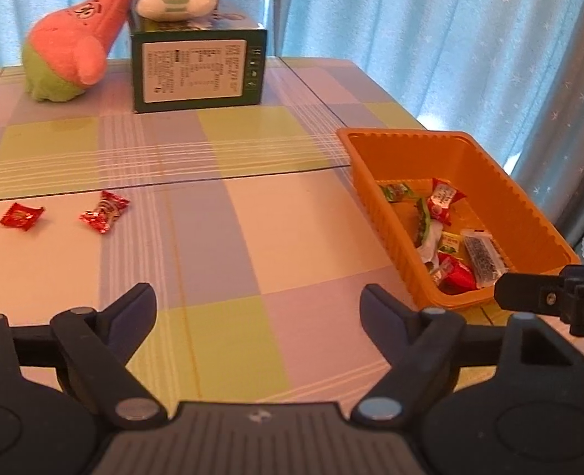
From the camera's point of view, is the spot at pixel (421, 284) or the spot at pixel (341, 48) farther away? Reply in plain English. The spot at pixel (341, 48) is deeper.
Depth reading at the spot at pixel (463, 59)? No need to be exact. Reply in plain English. That's 95 centimeters.
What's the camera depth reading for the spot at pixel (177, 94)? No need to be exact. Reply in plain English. 58 centimeters.
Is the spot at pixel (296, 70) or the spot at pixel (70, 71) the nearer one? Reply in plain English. The spot at pixel (70, 71), I think.
